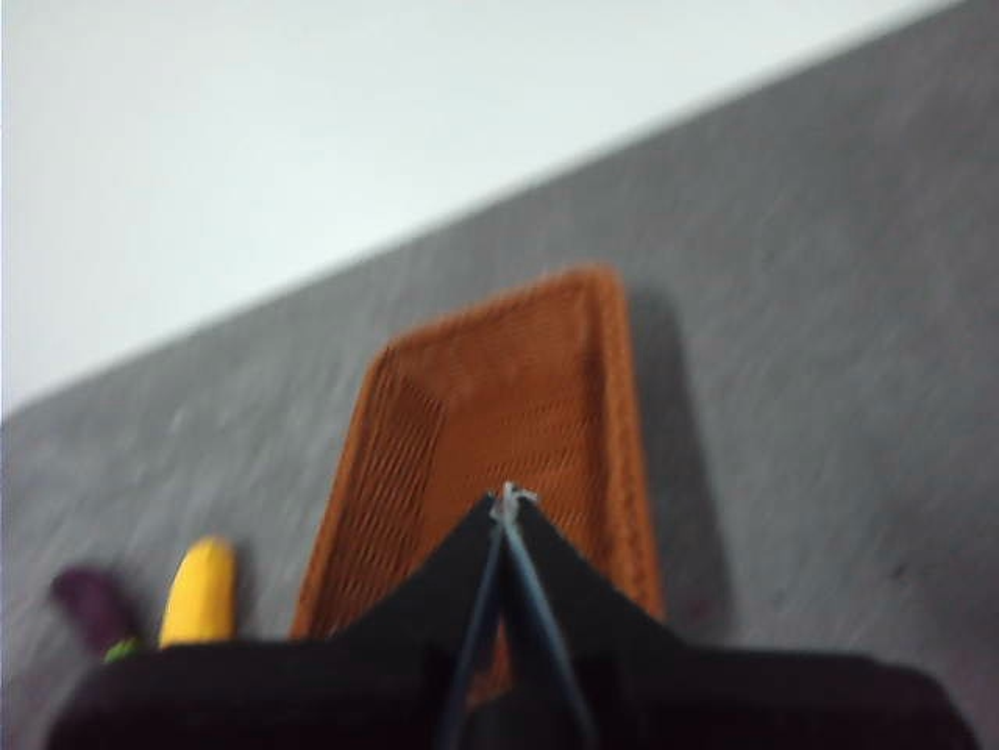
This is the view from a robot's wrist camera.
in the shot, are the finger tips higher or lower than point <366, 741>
Higher.
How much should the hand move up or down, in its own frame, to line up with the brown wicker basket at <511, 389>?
Down by 4.6 in.
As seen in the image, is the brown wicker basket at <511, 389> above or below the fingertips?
Above.
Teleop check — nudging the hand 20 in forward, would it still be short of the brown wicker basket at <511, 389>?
No.
